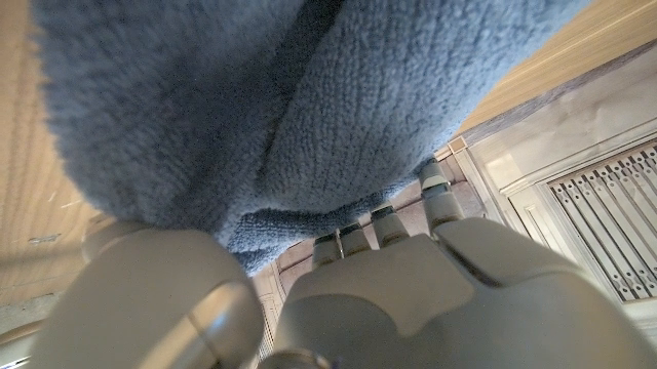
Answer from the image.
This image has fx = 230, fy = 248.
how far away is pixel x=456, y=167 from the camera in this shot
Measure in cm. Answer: ~44.4 cm
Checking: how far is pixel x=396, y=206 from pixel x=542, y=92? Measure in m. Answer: ~0.292 m
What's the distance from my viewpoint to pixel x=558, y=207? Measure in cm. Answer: ~36.8 cm
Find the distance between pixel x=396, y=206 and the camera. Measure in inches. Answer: ~19.7 in
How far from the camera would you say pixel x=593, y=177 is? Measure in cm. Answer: ~34.6 cm
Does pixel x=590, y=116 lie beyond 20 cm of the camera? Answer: yes
